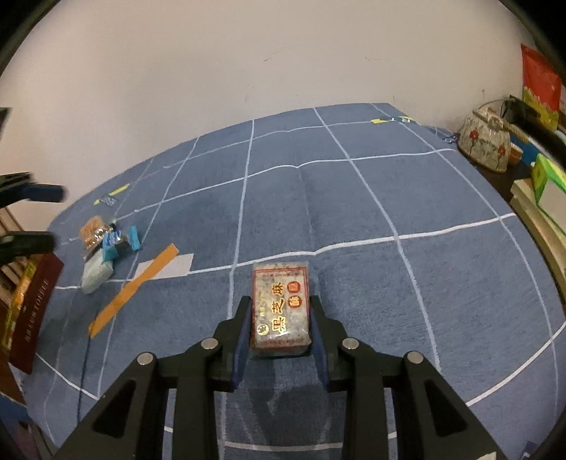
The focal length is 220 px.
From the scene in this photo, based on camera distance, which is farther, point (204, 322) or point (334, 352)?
point (204, 322)

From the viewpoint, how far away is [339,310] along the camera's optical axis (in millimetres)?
123

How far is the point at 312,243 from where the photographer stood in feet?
0.52

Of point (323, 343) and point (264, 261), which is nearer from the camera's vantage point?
point (323, 343)

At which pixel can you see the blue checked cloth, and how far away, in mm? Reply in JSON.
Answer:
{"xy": [354, 219], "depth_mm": 166}

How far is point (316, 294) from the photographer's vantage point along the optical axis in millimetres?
133

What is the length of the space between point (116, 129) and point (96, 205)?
0.19 meters

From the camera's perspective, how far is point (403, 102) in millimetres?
349

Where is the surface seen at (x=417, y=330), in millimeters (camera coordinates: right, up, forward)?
(80, -50, 101)

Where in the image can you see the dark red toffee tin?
(32, 311)

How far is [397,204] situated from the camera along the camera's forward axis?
16.6 centimetres

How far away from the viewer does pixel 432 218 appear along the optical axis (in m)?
0.15

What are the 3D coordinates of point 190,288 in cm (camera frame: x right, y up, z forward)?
(-6.9, -3.4, 15.8)

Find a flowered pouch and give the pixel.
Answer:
[485, 142]

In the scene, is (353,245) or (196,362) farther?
(353,245)

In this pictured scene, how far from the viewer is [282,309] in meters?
0.11

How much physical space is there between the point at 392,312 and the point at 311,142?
0.794 feet

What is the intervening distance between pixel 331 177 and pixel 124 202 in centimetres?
34.7

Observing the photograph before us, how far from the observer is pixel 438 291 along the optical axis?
0.364ft

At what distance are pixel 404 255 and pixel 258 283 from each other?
0.335 feet
